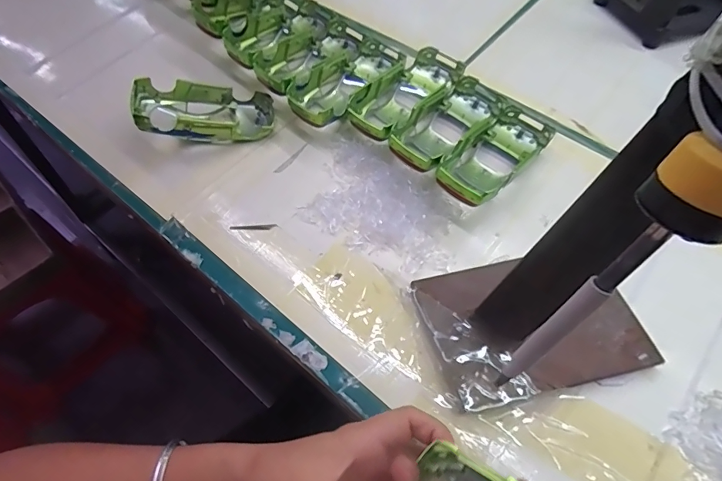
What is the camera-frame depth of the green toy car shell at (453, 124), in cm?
39.6
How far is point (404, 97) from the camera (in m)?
0.40
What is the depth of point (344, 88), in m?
0.41
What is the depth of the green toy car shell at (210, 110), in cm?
40.8
